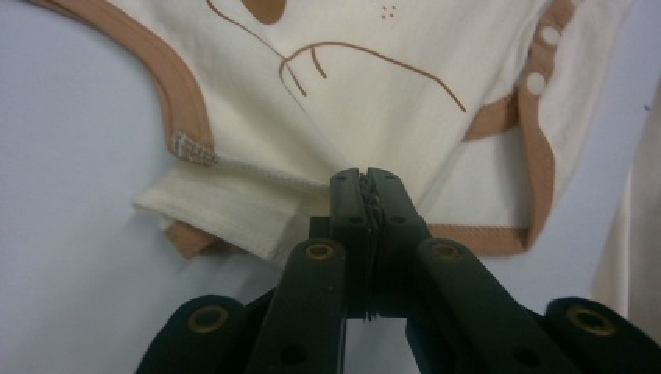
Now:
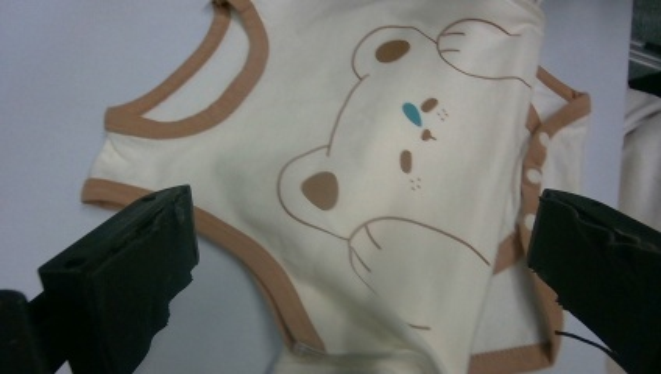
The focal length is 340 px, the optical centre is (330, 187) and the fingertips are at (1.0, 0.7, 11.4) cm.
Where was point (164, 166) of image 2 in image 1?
out of view
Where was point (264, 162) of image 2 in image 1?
out of view
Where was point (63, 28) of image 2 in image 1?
out of view
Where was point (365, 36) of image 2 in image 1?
out of view
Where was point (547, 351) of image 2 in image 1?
[524, 235]
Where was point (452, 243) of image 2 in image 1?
[420, 79]
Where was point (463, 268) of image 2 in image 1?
[428, 107]
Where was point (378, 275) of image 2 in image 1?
[315, 103]
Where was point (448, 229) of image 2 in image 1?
[417, 64]
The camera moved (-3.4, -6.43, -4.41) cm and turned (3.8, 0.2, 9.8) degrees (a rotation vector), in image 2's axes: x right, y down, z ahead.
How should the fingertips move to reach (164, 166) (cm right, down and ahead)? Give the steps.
Match in image 1: out of view, so can't triangulate
Depth ≈ 19.1 cm
Right of the camera = (x - centre x) * depth / focal length = (164 - 330) * 19.1 / 340 = -9.3 cm
Down from the camera = (y - centre y) * depth / focal length = (166 - 187) * 19.1 / 340 = -1.2 cm
From the fingertips = (right, down, depth) - fingertips = (-9.3, -1.2, 19.1) - (1.0, 0.7, 11.4) = (-10.3, -1.9, 7.7) cm
Between the fingers? no
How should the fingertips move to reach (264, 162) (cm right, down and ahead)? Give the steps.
Match in image 1: out of view, so can't triangulate
Depth ≈ 19.3 cm
Right of the camera = (x - centre x) * depth / focal length = (264 - 330) * 19.3 / 340 = -3.7 cm
Down from the camera = (y - centre y) * depth / focal length = (162 - 187) * 19.3 / 340 = -1.4 cm
From the fingertips = (right, down, depth) - fingertips = (-3.7, -1.4, 19.3) - (1.0, 0.7, 11.4) = (-4.7, -2.1, 7.9) cm
Between the fingers? no
